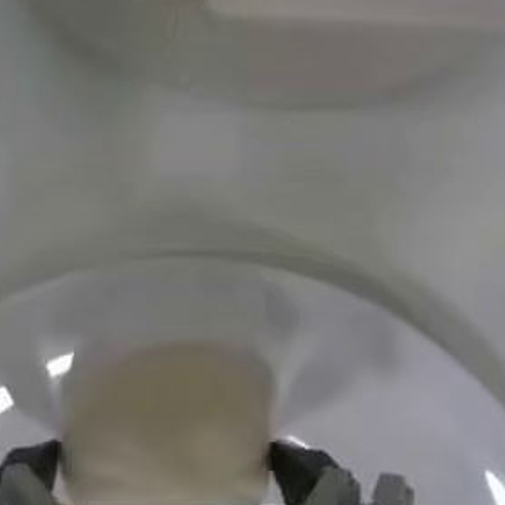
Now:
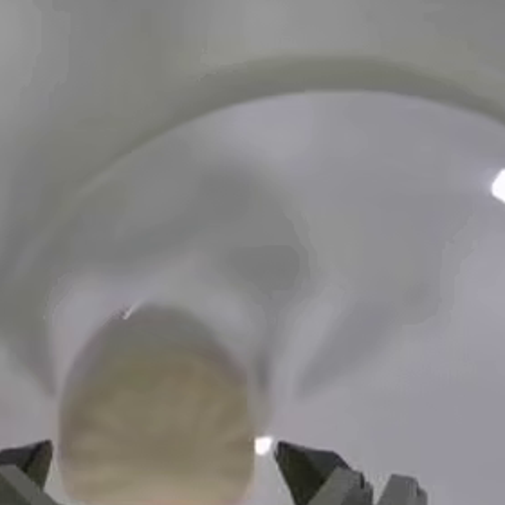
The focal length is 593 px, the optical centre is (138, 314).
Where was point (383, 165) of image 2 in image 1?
[167, 324]
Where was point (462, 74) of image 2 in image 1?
[240, 209]
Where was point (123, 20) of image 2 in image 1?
out of view
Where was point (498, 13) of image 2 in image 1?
[261, 144]
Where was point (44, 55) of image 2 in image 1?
out of view
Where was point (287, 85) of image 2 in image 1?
[69, 253]
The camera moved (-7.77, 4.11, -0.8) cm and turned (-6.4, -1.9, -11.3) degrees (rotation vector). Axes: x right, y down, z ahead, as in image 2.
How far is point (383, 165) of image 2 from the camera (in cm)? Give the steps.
Same point in image 1: (167, 324)
Lens distortion: small
Without the rotation = (167, 324) rotated by (6.4, 1.9, 11.3) degrees = (191, 265)
Parallax in x = 191 - 383 = -192 px
Pixels from centre = 191 - 138 = 53 px
Depth = (focal length × move right - pixels from centre × move ahead) / parallax = (593 × (-7.77) - 53 × (-0.8)) / (-192) = (-4607.61 - (-42.4)) / (-192) = -4565.21 / (-192) = 23.8 cm
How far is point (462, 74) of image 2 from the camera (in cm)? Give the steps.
Same point in image 1: (240, 209)
Lens distortion: small
Without the rotation = (240, 209) rotated by (6.4, 1.9, 11.3) degrees = (289, 163)
Parallax in x = 289 - 462 = -173 px
Pixels from centre = 289 - 138 = 151 px
Depth = (focal length × move right - pixels from centre × move ahead) / parallax = (593 × (-7.77) - 151 × (-0.8)) / (-173) = (-4607.61 - (-120.8)) / (-173) = -4486.81 / (-173) = 25.9 cm
